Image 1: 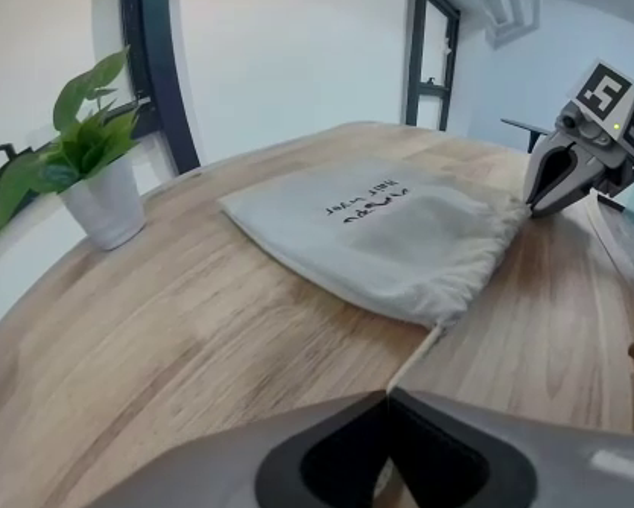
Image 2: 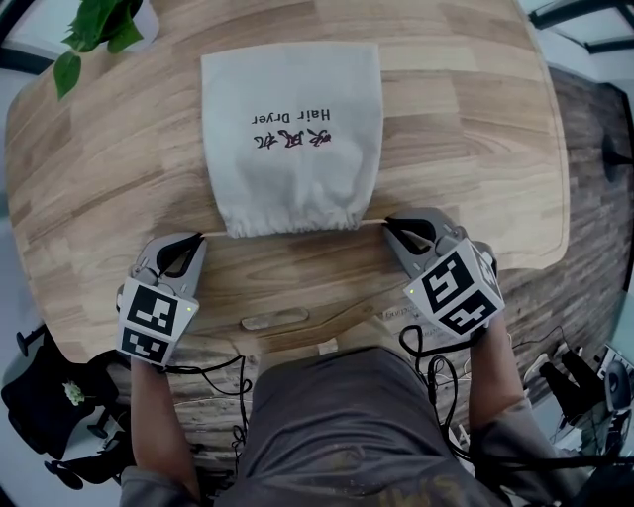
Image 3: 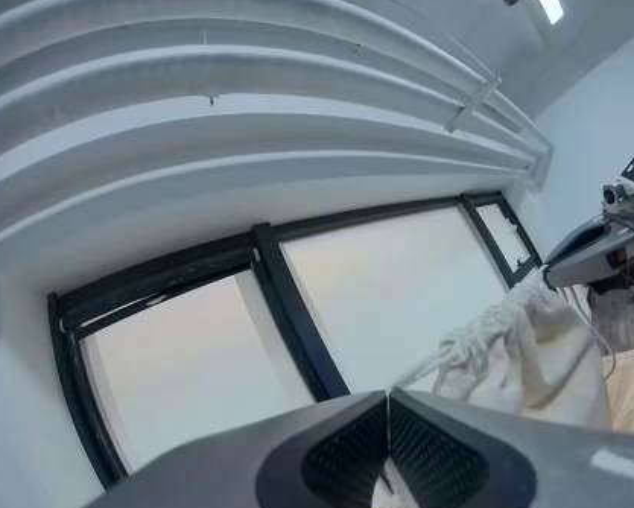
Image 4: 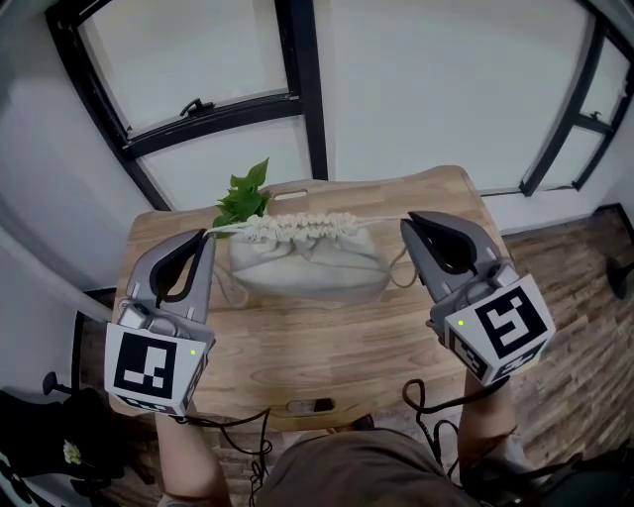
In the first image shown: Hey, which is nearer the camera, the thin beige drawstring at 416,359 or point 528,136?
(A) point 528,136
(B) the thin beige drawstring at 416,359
(B) the thin beige drawstring at 416,359
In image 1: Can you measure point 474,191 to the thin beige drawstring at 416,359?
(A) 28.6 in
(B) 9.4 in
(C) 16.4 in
(B) 9.4 in
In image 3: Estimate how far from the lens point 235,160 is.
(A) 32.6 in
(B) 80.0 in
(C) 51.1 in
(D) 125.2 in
(A) 32.6 in
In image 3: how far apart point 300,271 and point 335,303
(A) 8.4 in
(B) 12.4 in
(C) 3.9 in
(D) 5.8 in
(A) 8.4 in
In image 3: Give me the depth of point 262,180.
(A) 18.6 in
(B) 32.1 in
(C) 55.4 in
(B) 32.1 in
